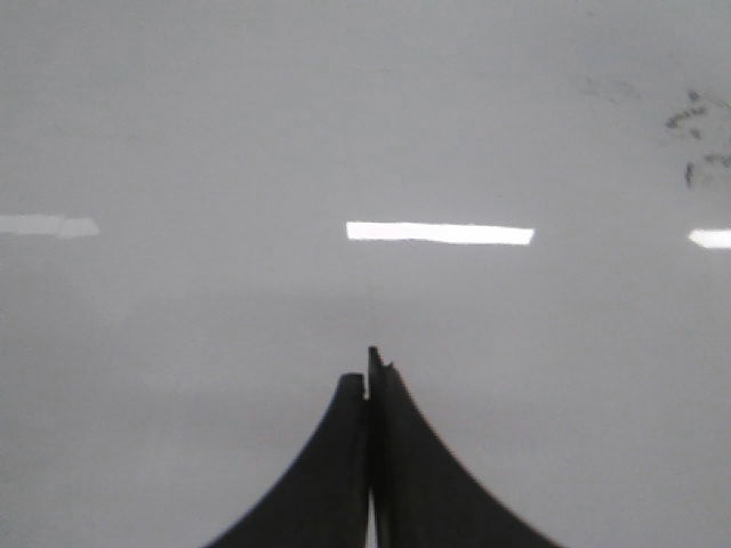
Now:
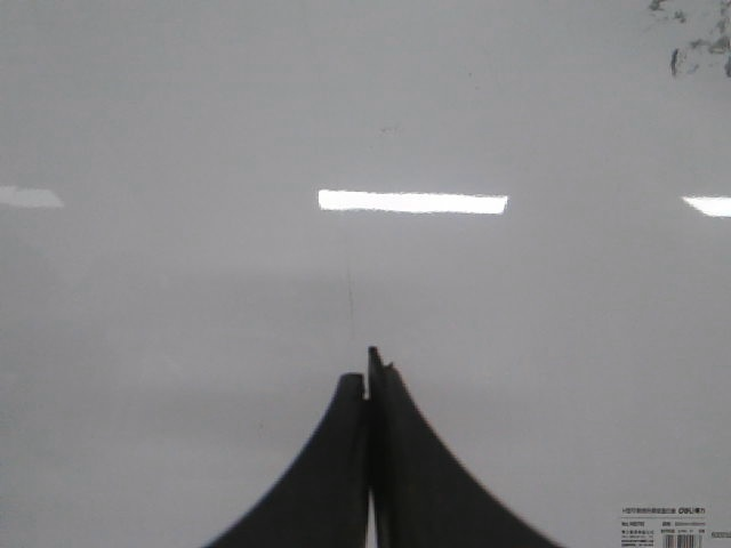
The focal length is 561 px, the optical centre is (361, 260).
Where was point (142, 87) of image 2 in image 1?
[197, 192]
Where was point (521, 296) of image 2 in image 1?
[543, 394]
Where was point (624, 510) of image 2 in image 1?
out of view
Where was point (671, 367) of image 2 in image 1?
[687, 467]
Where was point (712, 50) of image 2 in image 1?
[726, 164]
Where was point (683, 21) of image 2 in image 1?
[698, 137]
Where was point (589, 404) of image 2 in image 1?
[609, 501]
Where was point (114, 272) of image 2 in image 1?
[167, 359]
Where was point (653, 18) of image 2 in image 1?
[670, 134]
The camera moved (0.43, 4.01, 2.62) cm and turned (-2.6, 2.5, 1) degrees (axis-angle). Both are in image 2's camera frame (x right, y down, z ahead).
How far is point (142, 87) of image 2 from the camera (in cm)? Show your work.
In image 1: (197, 192)
Lens distortion: small
Corrected for the turn = (197, 192) rotated by (2.6, -2.5, -1) degrees = (167, 168)
Shift in y = 168 − 87 = 81 px
Pixels from centre = 168 − 260 = -92 px
Depth = (focal length × move down − pixels from centre × move ahead) ÷ shift = (561 × 4.01 − (-92) × 2.62) ÷ 81 = (2249.61 − (-241.04)) ÷ 81 = 2490.65 ÷ 81 = 30.7 cm
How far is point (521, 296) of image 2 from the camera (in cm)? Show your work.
In image 1: (543, 394)
Lens distortion: small
Corrected for the turn = (543, 394) rotated by (2.6, -2.5, -1) degrees = (517, 363)
Shift in y = 363 − 296 = 67 px
Pixels from centre = 363 − 260 = 103 px
Depth = (focal length × move down − pixels from centre × move ahead) ÷ shift = (561 × 4.01 − 103 × 2.62) ÷ 67 = (2249.61 − 269.86) ÷ 67 = 1979.75 ÷ 67 = 29.5 cm
